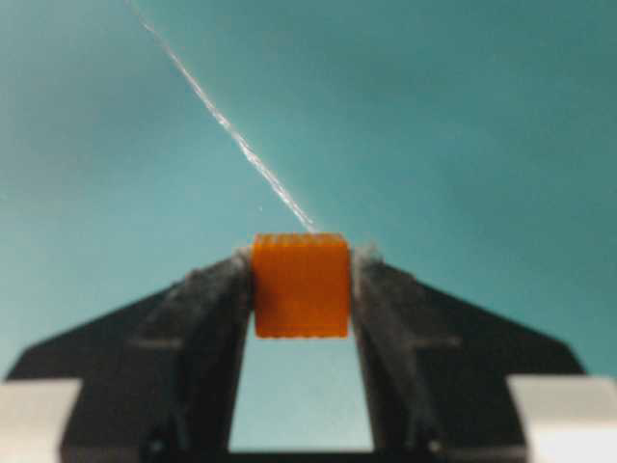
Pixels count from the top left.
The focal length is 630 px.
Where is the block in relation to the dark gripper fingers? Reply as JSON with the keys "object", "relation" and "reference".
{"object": "block", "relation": "between", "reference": "dark gripper fingers"}
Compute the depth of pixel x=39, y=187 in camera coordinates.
About 13.9 inches
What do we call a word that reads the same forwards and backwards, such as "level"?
A word that reads the same in both directions is called a palindrome.
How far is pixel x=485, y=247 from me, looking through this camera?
About 14.3 inches
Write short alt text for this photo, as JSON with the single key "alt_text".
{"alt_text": "An orange block between two dark gripper fingers, above a teal surface with a thin pale line."}
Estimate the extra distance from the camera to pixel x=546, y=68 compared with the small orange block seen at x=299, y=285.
About 8.9 inches
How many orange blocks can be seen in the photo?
Just one
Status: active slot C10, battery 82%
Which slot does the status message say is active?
Slot C10
